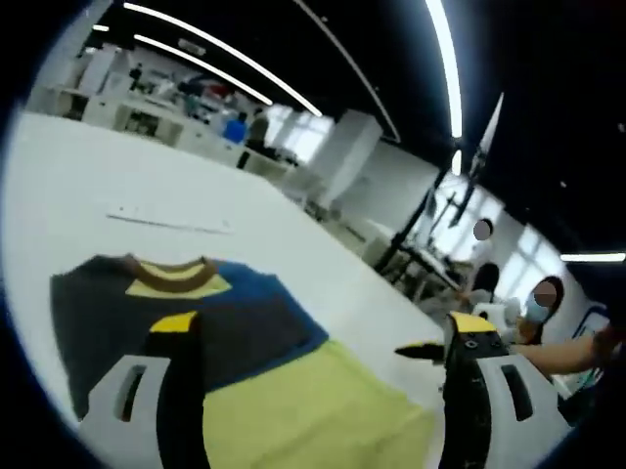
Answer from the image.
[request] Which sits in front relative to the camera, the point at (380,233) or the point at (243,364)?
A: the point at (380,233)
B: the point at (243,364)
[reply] B
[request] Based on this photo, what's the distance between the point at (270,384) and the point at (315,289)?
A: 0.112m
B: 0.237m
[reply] B
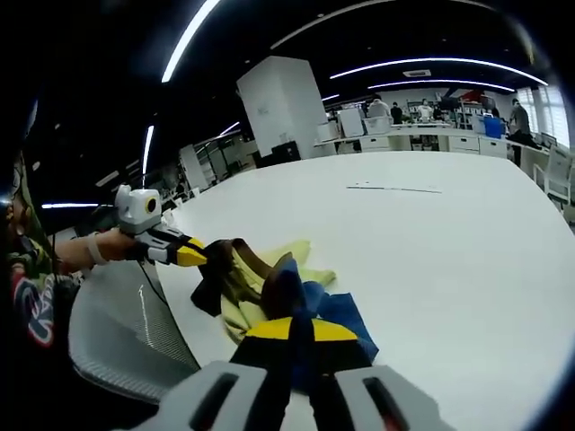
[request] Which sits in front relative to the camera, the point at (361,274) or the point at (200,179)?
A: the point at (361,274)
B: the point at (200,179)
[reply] A
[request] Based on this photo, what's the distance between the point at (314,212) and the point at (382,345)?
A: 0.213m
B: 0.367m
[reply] B
